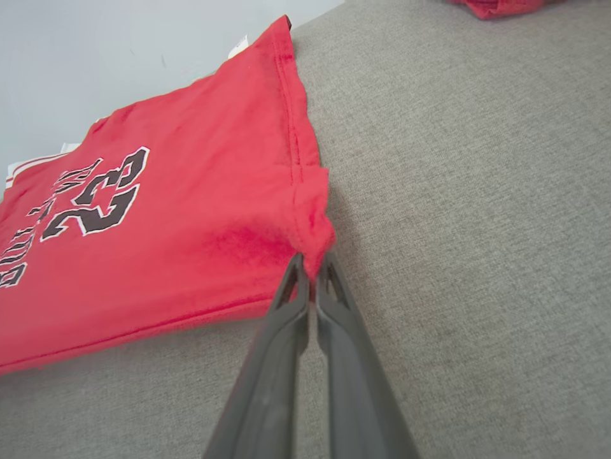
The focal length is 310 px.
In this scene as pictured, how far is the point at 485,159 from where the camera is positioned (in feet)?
0.49

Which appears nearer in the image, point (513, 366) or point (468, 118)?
point (513, 366)

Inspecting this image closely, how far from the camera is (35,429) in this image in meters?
0.16

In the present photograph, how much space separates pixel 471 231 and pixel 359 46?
0.20m

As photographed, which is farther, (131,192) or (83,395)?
(131,192)

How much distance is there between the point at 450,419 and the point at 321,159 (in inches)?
5.78

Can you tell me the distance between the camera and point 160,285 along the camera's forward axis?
16.6 cm

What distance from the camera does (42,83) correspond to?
54.1 cm

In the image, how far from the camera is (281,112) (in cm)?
23.0

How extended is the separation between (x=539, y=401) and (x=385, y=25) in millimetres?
289

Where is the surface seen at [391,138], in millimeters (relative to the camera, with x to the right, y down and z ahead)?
(49, -52, 181)

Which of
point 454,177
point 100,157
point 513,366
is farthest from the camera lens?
point 100,157

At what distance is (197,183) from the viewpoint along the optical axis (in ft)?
0.69

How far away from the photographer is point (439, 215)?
142 millimetres

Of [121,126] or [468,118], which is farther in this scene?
[121,126]

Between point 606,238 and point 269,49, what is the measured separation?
0.30 metres

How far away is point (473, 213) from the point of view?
5.40 inches

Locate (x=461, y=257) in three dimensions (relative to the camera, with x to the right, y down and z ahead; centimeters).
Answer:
(6.6, 1.2, 12.9)

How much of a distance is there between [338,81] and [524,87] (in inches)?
4.78

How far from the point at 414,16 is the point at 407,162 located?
0.17 meters

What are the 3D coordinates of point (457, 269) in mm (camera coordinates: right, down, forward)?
(64, 17, 127)

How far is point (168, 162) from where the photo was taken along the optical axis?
9.77 inches

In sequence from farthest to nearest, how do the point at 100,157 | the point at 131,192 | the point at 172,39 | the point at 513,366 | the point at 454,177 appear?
the point at 172,39 → the point at 100,157 → the point at 131,192 → the point at 454,177 → the point at 513,366
